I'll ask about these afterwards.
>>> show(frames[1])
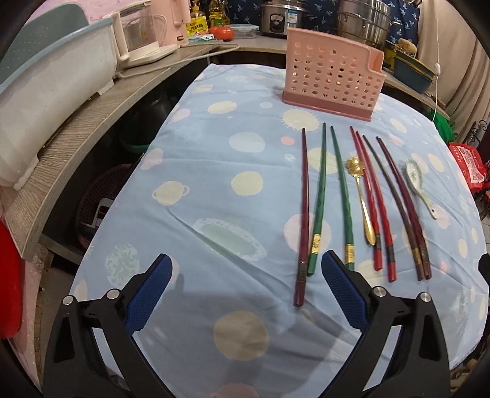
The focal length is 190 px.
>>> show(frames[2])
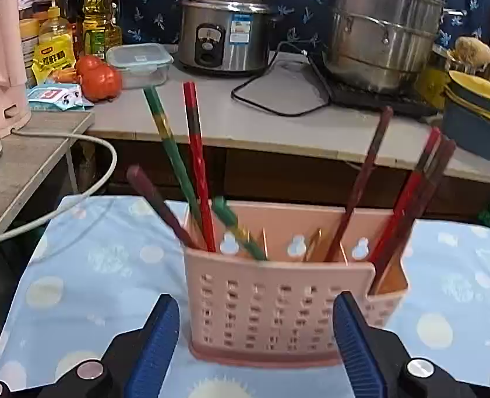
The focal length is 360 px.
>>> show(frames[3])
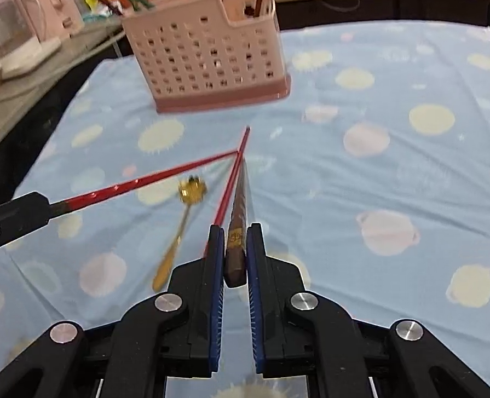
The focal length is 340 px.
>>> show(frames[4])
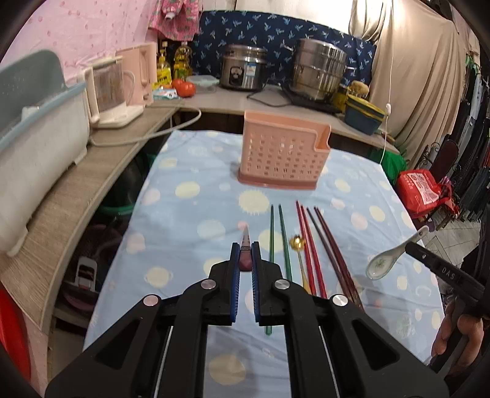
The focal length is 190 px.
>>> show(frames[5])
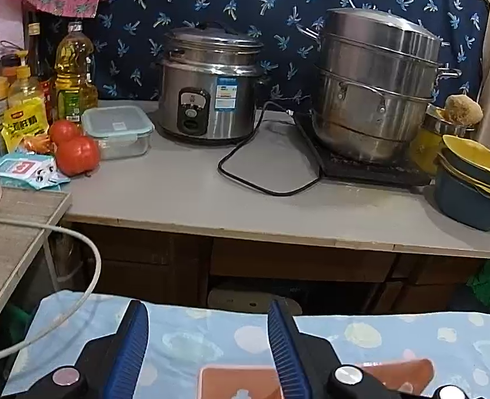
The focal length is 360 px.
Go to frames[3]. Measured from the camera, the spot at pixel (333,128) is 339 millimeters away.
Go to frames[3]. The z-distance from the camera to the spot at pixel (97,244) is 306 millimeters.
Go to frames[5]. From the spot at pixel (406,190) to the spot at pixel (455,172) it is 148 millimeters.
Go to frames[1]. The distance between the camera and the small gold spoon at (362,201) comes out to 190 millimeters.
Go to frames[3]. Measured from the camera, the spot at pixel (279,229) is 274 millimeters away.
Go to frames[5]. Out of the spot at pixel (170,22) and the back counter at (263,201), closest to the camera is the back counter at (263,201).
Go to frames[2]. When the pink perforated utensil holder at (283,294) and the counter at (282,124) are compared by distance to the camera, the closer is the pink perforated utensil holder.
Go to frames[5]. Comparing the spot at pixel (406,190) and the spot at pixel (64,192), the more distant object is the spot at pixel (406,190).
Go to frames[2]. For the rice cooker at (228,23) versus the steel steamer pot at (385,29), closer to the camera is the steel steamer pot.
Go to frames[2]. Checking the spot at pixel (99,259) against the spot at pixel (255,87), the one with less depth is the spot at pixel (99,259).
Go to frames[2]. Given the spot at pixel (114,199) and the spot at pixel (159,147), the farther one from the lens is the spot at pixel (159,147).
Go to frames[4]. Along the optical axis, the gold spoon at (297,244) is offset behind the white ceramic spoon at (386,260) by 110 millimeters.
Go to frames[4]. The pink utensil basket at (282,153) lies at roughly 354 millimeters from the camera.
